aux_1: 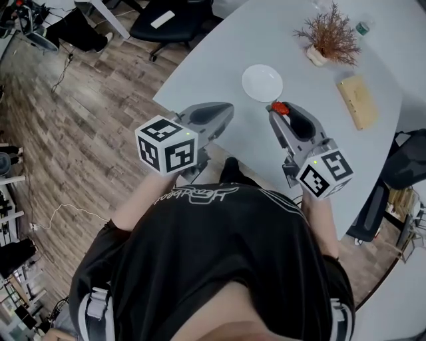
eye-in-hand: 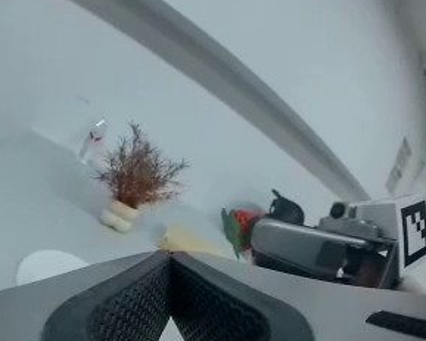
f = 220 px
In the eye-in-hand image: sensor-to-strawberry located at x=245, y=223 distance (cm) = 17.8
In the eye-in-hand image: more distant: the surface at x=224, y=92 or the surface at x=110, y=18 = surface at x=224, y=92
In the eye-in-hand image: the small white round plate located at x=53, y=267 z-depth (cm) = 29.9
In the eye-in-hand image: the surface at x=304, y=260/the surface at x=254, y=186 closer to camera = surface at x=304, y=260
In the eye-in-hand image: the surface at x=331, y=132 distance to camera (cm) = 130.6
